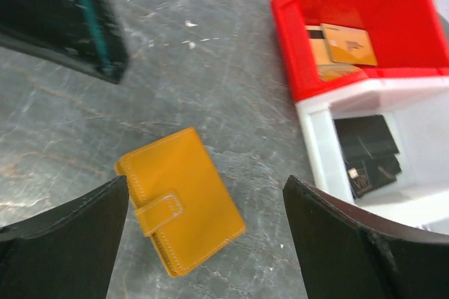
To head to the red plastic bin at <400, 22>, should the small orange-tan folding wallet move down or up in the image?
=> Up.
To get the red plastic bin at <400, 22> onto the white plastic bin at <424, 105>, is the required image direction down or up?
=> Down.
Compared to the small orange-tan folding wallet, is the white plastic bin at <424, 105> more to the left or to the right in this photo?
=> Right.
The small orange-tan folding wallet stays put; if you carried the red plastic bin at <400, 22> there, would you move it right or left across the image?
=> Left.
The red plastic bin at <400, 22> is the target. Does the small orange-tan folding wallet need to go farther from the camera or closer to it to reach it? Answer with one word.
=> Farther.
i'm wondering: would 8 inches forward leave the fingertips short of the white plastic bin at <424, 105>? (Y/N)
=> N.
